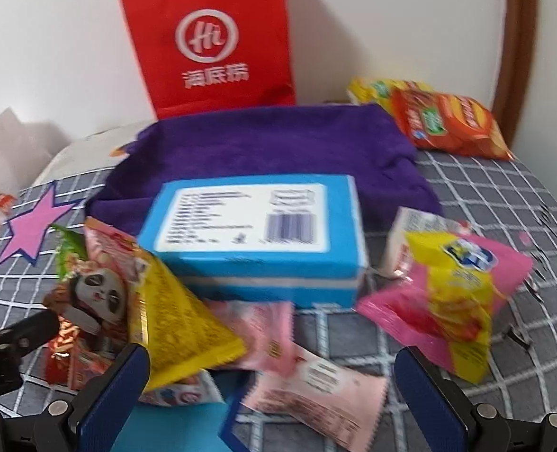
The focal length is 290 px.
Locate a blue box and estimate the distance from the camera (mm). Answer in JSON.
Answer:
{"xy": [257, 244], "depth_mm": 179}

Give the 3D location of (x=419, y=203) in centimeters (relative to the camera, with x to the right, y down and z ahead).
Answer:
(12.5, -2.3, 23.9)

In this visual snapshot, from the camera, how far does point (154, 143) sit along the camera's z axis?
38.2 centimetres

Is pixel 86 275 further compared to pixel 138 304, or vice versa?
pixel 86 275

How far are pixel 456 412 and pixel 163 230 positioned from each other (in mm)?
196

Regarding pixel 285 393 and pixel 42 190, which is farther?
pixel 42 190

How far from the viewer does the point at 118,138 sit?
1.579 ft

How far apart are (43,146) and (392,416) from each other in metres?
0.779

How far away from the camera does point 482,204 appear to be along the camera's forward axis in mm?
276

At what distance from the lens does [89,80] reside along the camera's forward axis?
1.485 feet

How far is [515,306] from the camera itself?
0.596 feet

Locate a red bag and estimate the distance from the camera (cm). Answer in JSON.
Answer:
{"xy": [210, 36], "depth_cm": 33.8}

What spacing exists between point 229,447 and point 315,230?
0.476 ft

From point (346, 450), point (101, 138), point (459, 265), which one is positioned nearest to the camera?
point (346, 450)

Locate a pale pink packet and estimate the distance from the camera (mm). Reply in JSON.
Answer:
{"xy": [314, 381], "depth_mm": 150}

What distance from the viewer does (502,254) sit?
0.504ft

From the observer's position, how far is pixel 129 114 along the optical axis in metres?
0.520

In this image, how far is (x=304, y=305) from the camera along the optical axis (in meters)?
0.201

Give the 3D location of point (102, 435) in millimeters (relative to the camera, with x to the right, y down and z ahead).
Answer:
(-52, 60, 57)

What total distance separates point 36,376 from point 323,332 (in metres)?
0.248
